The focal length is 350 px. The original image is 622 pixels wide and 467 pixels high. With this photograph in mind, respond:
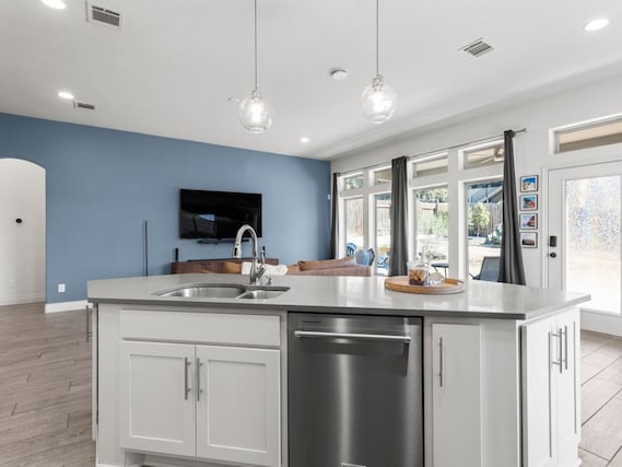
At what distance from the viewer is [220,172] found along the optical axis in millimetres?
6628

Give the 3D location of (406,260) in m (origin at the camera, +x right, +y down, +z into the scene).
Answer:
(1.69, 0.49, 6.11)

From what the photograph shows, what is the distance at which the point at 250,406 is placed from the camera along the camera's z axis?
1608 mm

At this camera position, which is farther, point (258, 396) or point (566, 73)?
point (566, 73)

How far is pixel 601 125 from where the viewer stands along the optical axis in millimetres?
3879

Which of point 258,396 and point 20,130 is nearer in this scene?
point 258,396

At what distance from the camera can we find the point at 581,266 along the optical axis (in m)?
4.03

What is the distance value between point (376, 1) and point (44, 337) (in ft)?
15.7

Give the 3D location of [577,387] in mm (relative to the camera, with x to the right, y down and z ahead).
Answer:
(1328, 767, 1706)

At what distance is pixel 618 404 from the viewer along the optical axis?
2.35 meters

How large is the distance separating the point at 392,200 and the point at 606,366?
3888mm

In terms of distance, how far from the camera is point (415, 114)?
4980mm

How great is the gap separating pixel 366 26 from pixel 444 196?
3520mm

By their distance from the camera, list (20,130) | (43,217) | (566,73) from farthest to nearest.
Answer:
(43,217)
(20,130)
(566,73)

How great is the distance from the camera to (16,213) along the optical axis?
18.9ft

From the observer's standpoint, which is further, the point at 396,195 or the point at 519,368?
the point at 396,195

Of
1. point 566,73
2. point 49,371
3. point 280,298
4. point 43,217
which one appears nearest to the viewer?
point 280,298

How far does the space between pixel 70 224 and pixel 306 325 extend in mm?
5269

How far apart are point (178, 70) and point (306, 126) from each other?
7.59 ft

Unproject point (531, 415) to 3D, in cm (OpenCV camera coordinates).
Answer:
(91, 75, 142)

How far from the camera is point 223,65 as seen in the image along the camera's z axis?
11.4 ft

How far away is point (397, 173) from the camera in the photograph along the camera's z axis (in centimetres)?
617

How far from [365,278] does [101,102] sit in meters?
4.17
